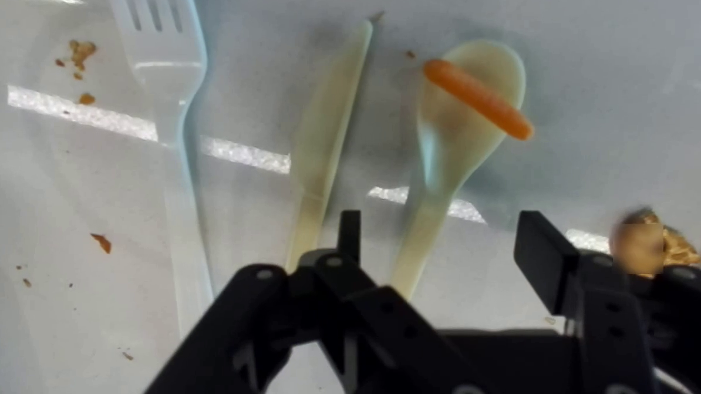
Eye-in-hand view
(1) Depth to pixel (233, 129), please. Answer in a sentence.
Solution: The range from the camera to pixel (233, 129) is 161 mm.
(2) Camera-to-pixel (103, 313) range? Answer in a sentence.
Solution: From the viewpoint of this photo, pixel (103, 313) is 190 mm away.
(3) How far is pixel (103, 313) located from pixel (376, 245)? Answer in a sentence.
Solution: The real-world distance between pixel (103, 313) and pixel (376, 245) is approximately 122 mm.
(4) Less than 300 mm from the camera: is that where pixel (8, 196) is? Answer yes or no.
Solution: Yes
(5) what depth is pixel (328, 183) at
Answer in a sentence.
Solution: The camera sees pixel (328, 183) at a depth of 168 mm.
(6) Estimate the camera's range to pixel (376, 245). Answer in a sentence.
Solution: Judging by eye, pixel (376, 245) is 179 mm from the camera.
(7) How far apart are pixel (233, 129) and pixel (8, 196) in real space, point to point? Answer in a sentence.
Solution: Pixel (233, 129) and pixel (8, 196) are 93 mm apart.
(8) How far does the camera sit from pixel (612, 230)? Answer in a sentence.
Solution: Seen from the camera, pixel (612, 230) lies at a depth of 177 mm.
